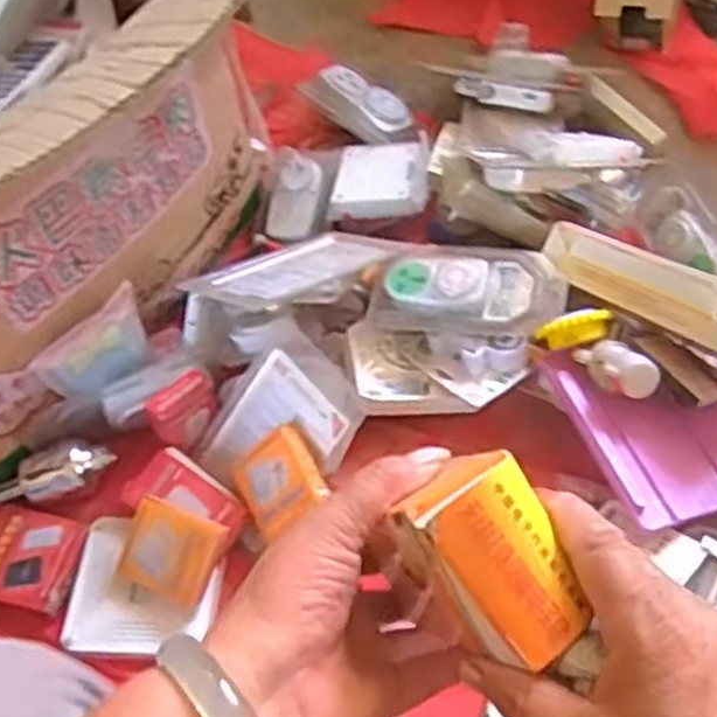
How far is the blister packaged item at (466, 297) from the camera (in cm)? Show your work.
Endpoints: (375, 284), (566, 297)
True size ≈ 19.3 cm
Size in pixels = sqrt((566 - 375)^2 + (297 - 284)^2) = 191 px
Focal length ≈ 920 px
Depth = focal length * true size / size in pixels = 920 * 19.3 / 191 = 93.0 cm
